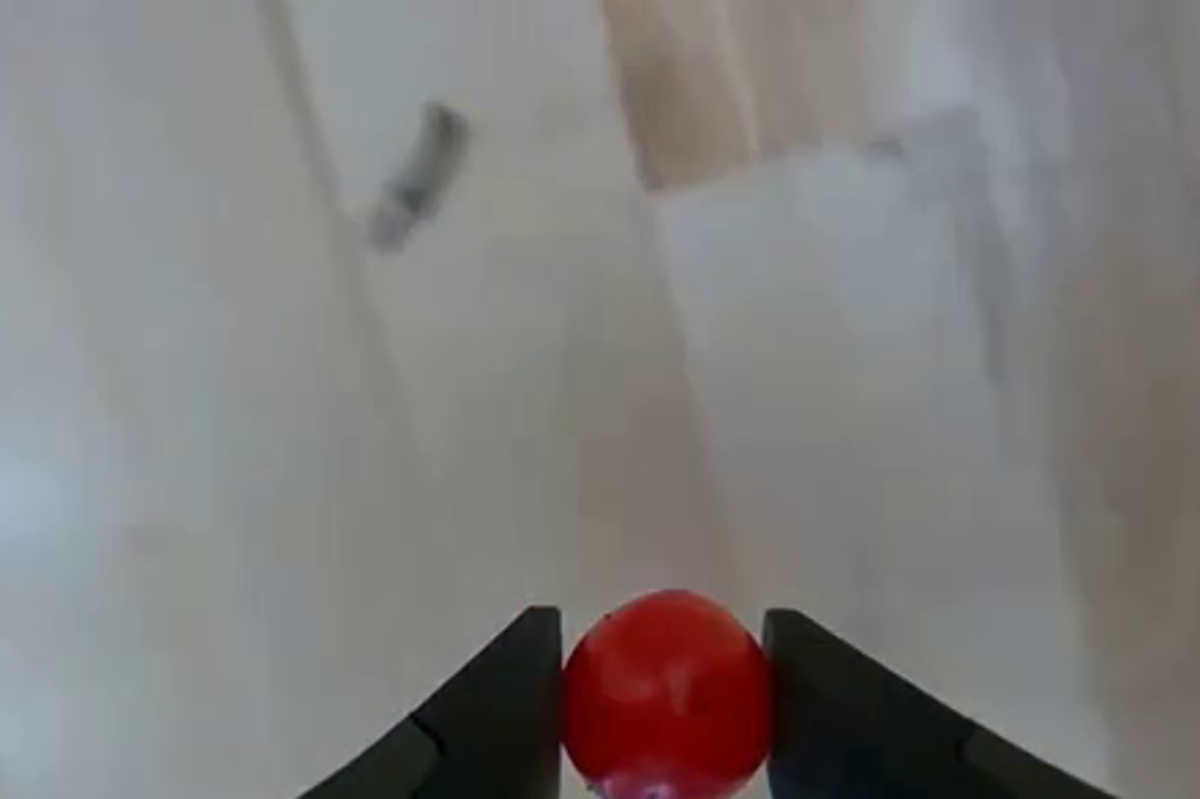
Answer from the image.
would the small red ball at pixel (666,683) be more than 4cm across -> No.
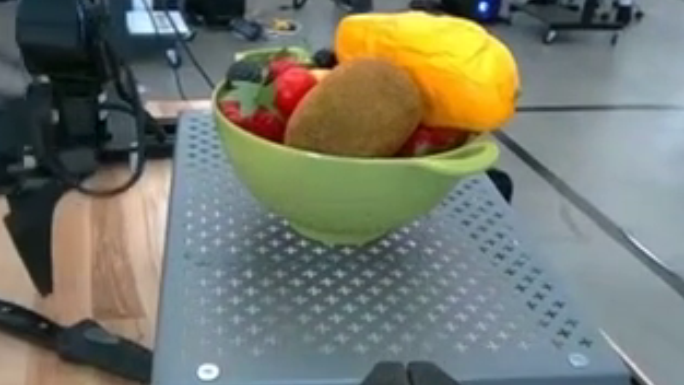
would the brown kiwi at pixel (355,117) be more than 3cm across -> Yes.
